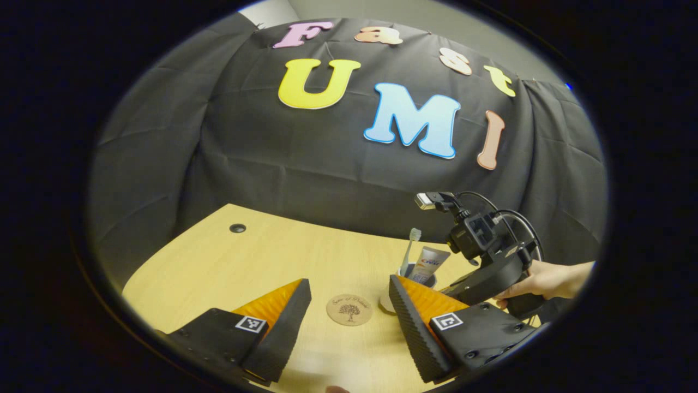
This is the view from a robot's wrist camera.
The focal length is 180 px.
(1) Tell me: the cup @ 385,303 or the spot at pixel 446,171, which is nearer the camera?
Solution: The cup @ 385,303 is closer to the camera.
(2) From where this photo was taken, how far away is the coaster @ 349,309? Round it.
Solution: The coaster @ 349,309 sits about 34cm away.
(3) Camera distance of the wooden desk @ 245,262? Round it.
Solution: I'd estimate 40cm.
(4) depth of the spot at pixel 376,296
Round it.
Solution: Roughly 40cm.
